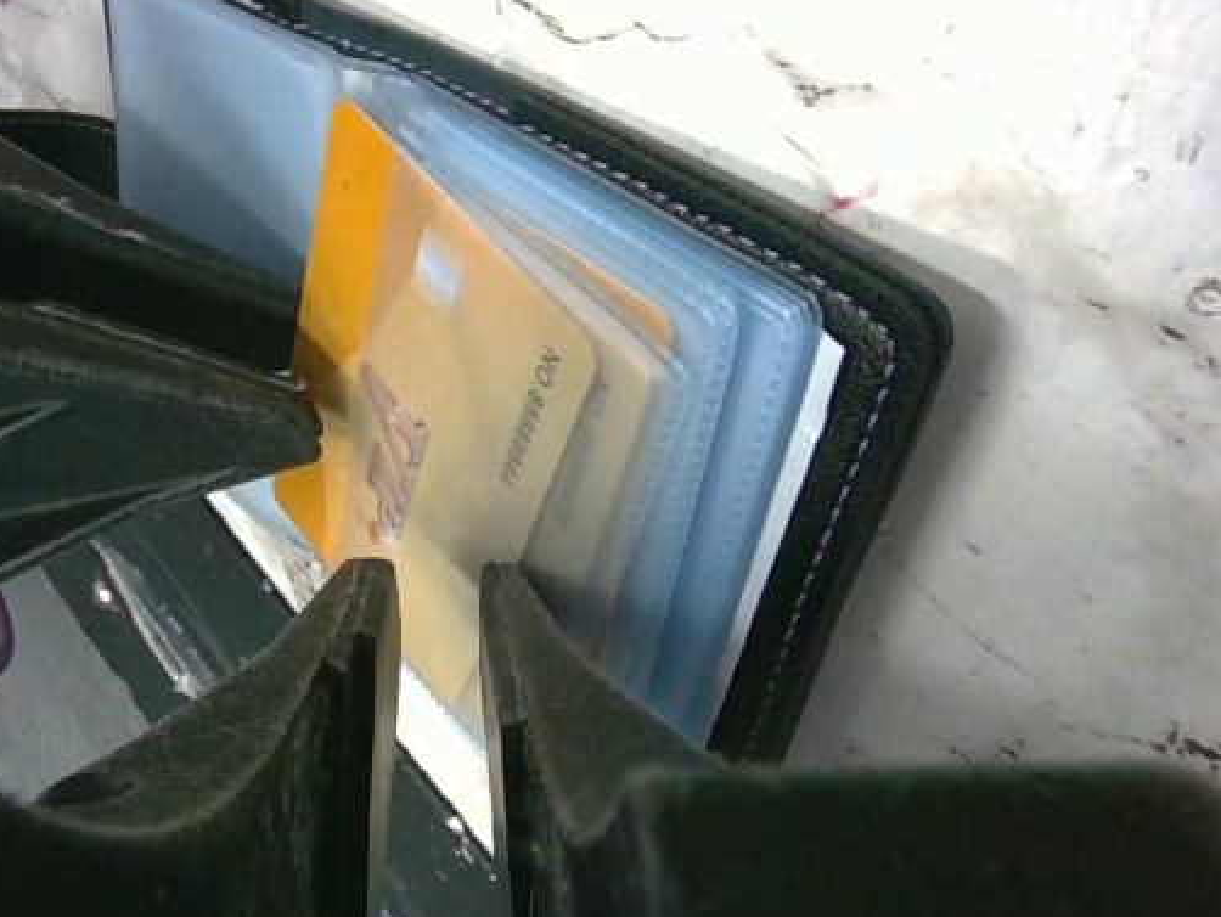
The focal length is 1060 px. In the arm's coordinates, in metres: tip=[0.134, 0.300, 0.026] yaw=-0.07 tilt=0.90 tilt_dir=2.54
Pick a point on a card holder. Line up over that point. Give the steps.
Card holder: at (229, 198)
Where the gripper would land: (474, 564)
Gap right in the picture ≈ -0.057 m
Gap up in the picture ≈ 0.044 m
Picture right, in the arm's axes = (cos(yaw), sin(yaw)) = (cos(-0.07), sin(-0.07)) = (0.998, -0.070)
Picture up, in the arm's axes = (-sin(yaw), cos(yaw)) = (0.070, 0.998)
Move = gap right × picture right + gap up × picture up = -0.057 × (0.998, -0.070) + 0.044 × (0.070, 0.998) = (-0.054, 0.048) m
Goal = tip + move = (0.134, 0.300) + (-0.054, 0.048) = (0.080, 0.348) m
Distance to move = √((-0.054)² + 0.048²) = 0.072 m
Lined up before the move (within 0.02 m)? 0.072 ≥ 0.02, so no
